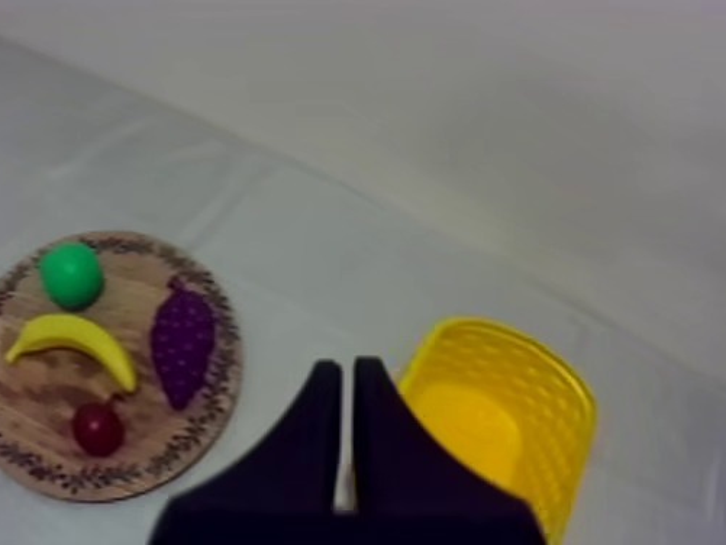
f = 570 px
1. Depth of the spot at 273,209 from the viewer? Answer in a sentence.
Measured from the camera, the spot at 273,209 is 0.675 m away.
2. Depth estimate for the spot at 691,119, please. Answer in a sentence.
The camera is separated from the spot at 691,119 by 0.502 m.
3. Next, the distance between the spot at 289,183 and the spot at 207,422. Answer in a sentence.
A straight line from the spot at 289,183 to the spot at 207,422 would be 0.331 m long.
4. distance from the spot at 599,187 to the spot at 273,209? Answer in a sentence.
The distance of the spot at 599,187 from the spot at 273,209 is about 0.385 m.
5. Please determine whether the spot at 520,160 is closer to the camera than the spot at 207,422.
No.
6. Give me the depth of the spot at 289,183. Answer in a sentence.
Measured from the camera, the spot at 289,183 is 0.705 m away.
7. Between the spot at 691,119 and the spot at 673,102, what's the distance? Answer in a sentence.
The vector from the spot at 691,119 to the spot at 673,102 has a length of 0.028 m.
